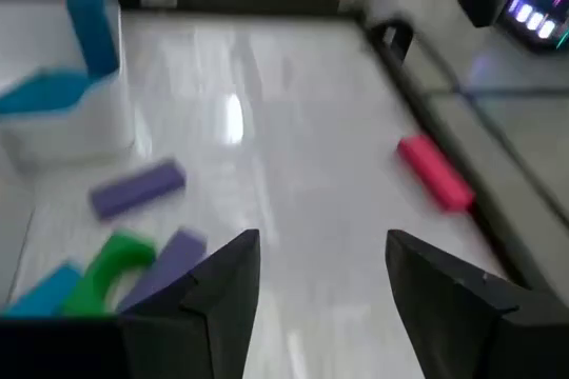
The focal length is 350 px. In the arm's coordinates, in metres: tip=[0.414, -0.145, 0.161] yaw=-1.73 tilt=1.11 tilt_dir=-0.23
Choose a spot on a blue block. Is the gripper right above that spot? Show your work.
Blue block: at (39, 304)
Spot straight below the gripper: below the image
Offset right in the image ~ -0.150 m
Offset up in the image ~ 0.034 m
Image right, in the arm's axes = (cos(yaw), sin(yaw)) = (cos(-1.73), sin(-1.73)) = (-0.159, -0.987)
Image up, in the arm's axes = (-sin(yaw), cos(yaw)) = (0.987, -0.159)
Move = offset right * image right + offset up * image up = -0.150 * (-0.159, -0.987) + 0.034 * (0.987, -0.159) = (0.057, 0.143) m
New position = tip + move = (0.414, -0.145) + (0.057, 0.143) = (0.471, -0.002) m
Length of the move = sqrt(0.057**2 + 0.143**2) = 0.154 m
Lined up (within 0.02 m)? 0.154 >= 0.02, so no
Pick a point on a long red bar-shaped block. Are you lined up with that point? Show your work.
Long red bar-shaped block: at (418, 152)
Spot straight below the gripper: below the image
Offset right in the image ~ 0.145 m
Offset up in the image ~ 0.215 m
Image right, in the arm's axes = (cos(yaw), sin(yaw)) = (cos(-1.73), sin(-1.73)) = (-0.159, -0.987)
Image up, in the arm's axes = (-sin(yaw), cos(yaw)) = (0.987, -0.159)
Move = offset right * image right + offset up * image up = 0.145 * (-0.159, -0.987) + 0.215 * (0.987, -0.159) = (0.189, -0.177) m
New position = tip + move = (0.414, -0.145) + (0.189, -0.177) = (0.603, -0.322) m
Length of the move = sqrt(0.189**2 + (-0.177)**2) = 0.259 m
Lined up (within 0.02 m)? 0.259 >= 0.02, so no
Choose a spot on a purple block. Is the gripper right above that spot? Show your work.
Purple block: at (135, 190)
Spot straight below the gripper: below the image
Offset right in the image ~ -0.119 m
Offset up in the image ~ 0.133 m
Image right, in the arm's axes = (cos(yaw), sin(yaw)) = (cos(-1.73), sin(-1.73)) = (-0.159, -0.987)
Image up, in the arm's axes = (-sin(yaw), cos(yaw)) = (0.987, -0.159)
Move = offset right * image right + offset up * image up = -0.119 * (-0.159, -0.987) + 0.133 * (0.987, -0.159) = (0.150, 0.096) m
New position = tip + move = (0.414, -0.145) + (0.150, 0.096) = (0.564, -0.049) m
Length of the move = sqrt(0.150**2 + 0.096**2) = 0.178 m
Lined up (within 0.02 m)? 0.178 >= 0.02, so no
